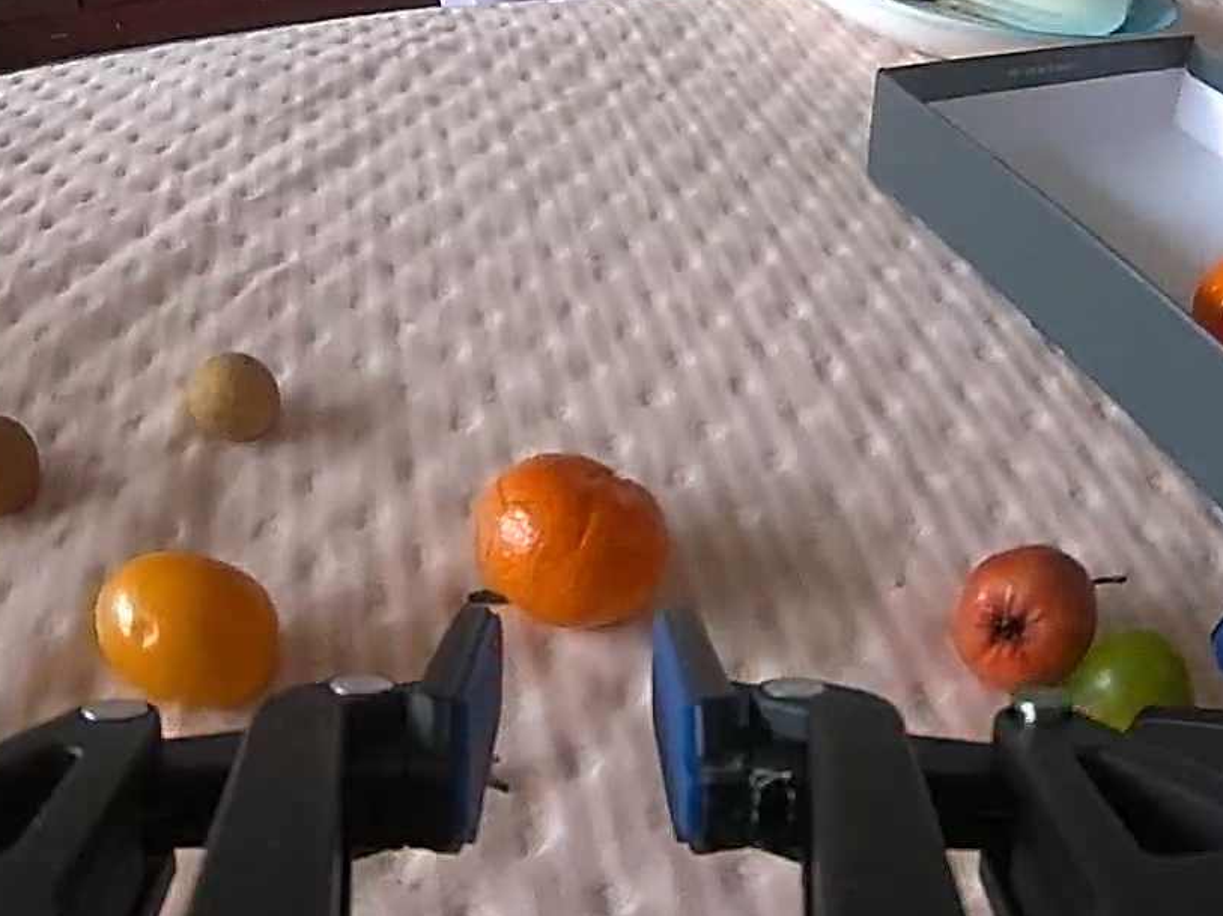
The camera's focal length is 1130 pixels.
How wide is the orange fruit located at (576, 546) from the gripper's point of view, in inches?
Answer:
1.6 inches.
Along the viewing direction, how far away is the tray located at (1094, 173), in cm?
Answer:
40.1 centimetres.
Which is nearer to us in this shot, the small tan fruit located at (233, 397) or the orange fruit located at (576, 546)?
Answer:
The orange fruit.
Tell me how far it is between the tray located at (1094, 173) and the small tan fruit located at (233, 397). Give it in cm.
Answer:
32.4 centimetres.
